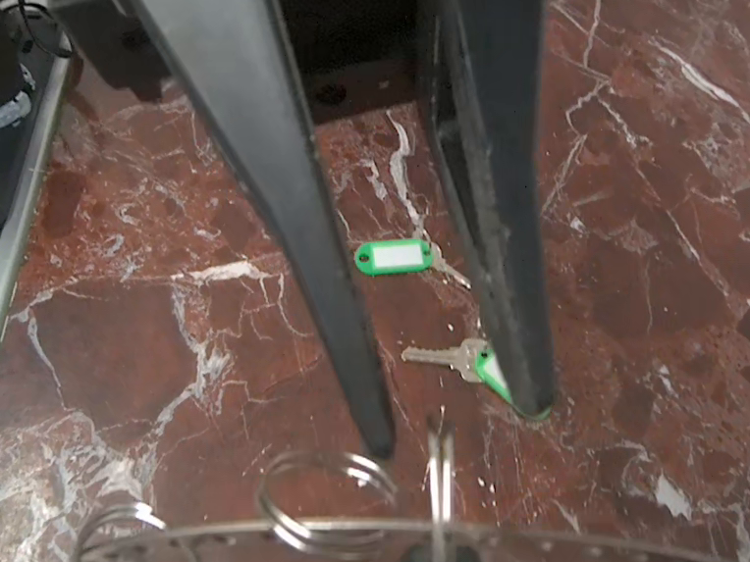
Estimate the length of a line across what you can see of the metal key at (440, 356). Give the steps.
Real size: about 4.1 cm
Opposite edges: (404, 351), (476, 361)
Size in the image = sqrt((476 - 404)^2 + (361 - 351)^2) = 73 px
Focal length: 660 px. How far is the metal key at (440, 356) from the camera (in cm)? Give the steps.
Distance = focal length * real size / size in the image = 660 * 4.1 / 73 = 37.1 cm
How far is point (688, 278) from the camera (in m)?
0.439
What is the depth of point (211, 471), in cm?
31.9
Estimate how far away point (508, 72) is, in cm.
9.9
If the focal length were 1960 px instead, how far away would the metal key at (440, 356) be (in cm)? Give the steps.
Distance = focal length * real size / size in the image = 1960 * 4.1 / 73 = 110.1 cm
